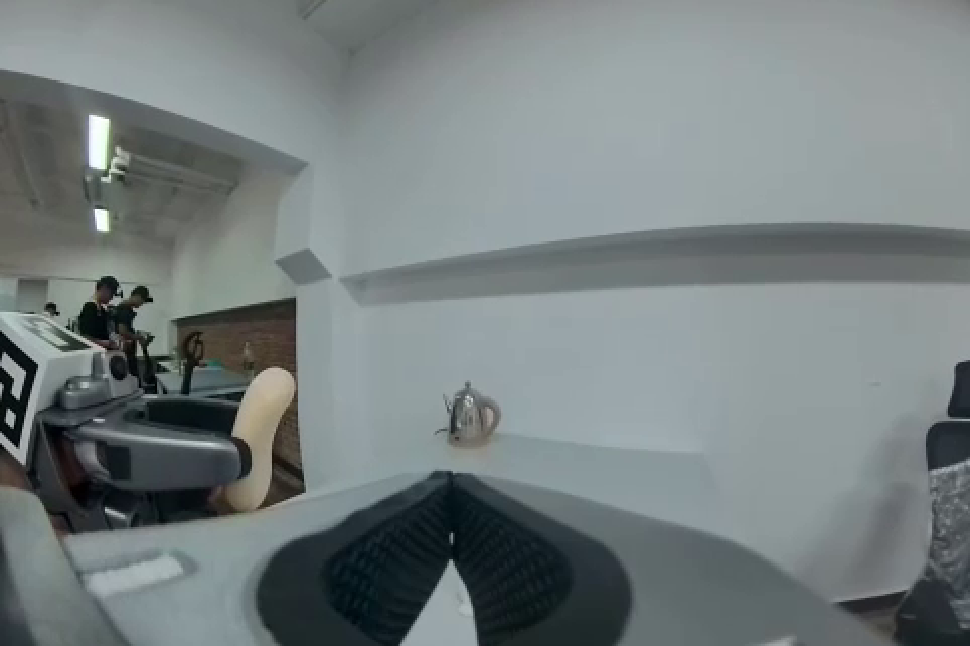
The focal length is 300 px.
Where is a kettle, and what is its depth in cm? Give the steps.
Pixel: (471, 415)
Endpoints: (449, 414), (500, 414)
Size in pixels = 500 - 449 = 51 px
Physical size ≈ 18.3 cm
Distance = focal length * physical size / size in pixels = 300 * 18.3 / 51 = 107.6 cm
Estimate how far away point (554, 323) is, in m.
1.075
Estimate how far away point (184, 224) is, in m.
4.509
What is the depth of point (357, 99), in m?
1.537
